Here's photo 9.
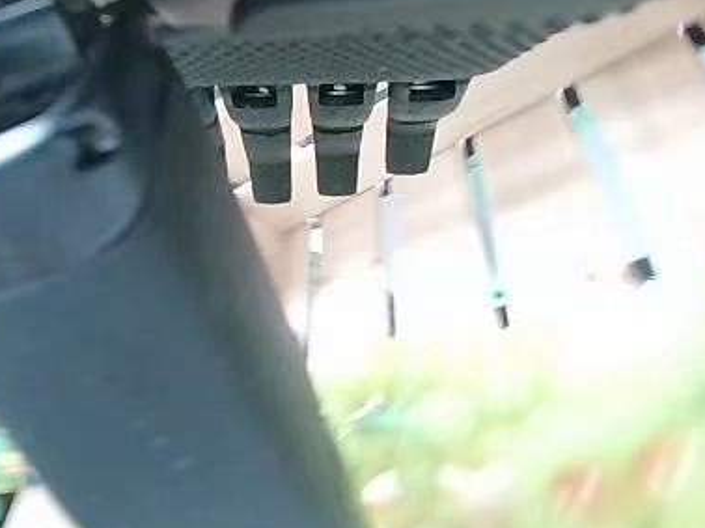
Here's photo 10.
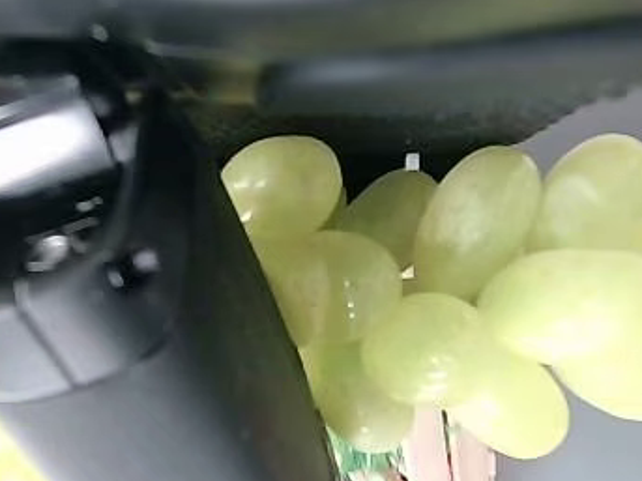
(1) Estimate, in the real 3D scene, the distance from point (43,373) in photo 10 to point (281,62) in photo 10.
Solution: 0.040 metres
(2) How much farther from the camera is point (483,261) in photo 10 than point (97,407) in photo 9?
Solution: 0.056 metres
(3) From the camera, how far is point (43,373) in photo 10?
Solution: 0.056 metres
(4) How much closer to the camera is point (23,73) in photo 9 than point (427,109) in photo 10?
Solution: 0.036 metres
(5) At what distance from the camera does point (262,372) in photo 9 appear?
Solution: 0.071 metres
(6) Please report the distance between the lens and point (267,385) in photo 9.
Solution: 0.073 metres
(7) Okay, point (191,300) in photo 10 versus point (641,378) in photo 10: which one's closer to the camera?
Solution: Point (191,300) in photo 10
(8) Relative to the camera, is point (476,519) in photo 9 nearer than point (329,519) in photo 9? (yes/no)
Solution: No
